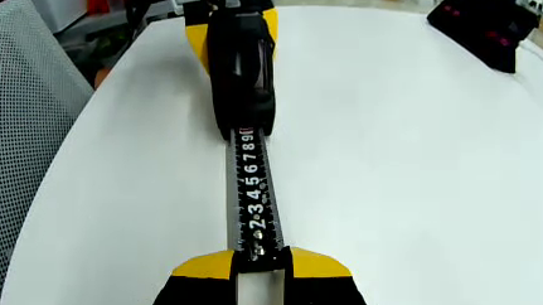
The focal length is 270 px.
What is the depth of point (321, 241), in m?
0.131
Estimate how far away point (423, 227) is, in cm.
12.8
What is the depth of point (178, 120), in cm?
23.0
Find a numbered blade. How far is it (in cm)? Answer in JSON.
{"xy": [256, 238], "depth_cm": 11.7}
